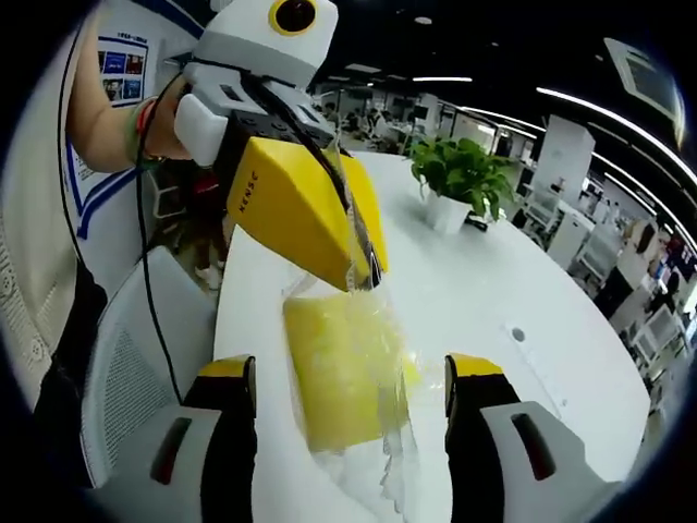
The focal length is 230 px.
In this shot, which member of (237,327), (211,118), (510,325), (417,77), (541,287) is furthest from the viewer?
(417,77)

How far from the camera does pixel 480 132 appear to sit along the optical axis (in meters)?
4.645

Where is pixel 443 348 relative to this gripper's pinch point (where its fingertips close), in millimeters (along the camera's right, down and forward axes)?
(160, 110, 246)

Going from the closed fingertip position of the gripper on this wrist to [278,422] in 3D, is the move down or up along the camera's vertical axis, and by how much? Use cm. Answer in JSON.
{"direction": "down", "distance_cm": 16.8}

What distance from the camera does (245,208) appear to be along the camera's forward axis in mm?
62

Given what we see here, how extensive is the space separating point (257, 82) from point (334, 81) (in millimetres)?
6345

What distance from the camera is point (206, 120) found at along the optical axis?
5.7cm

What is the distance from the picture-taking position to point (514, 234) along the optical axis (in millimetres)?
849

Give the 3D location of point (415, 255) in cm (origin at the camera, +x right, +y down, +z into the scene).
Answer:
(17.7, -0.7, 60.4)

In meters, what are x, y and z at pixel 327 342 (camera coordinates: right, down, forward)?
(-0.008, 0.029, 0.074)

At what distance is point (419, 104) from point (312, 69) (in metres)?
6.302

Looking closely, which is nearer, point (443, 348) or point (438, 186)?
point (443, 348)

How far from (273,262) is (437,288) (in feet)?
1.262

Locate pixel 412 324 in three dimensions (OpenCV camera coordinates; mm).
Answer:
(119, 126, 415)

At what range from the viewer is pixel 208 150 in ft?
0.207

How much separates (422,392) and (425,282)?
0.272m

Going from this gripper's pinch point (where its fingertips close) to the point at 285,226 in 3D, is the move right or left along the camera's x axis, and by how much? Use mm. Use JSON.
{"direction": "left", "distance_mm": 28}

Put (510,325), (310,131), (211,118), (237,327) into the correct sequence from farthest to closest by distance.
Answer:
(510,325)
(237,327)
(310,131)
(211,118)

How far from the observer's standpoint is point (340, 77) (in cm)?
455.1

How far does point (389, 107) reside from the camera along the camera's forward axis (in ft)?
16.275

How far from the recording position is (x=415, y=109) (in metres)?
4.750

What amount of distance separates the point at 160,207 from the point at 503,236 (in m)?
2.307

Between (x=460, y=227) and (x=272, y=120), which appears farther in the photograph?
(x=460, y=227)

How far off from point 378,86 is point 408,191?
5.465 m

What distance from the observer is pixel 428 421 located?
0.260 m

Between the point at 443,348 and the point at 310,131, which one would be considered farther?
the point at 443,348

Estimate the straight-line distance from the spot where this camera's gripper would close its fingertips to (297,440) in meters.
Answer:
0.223
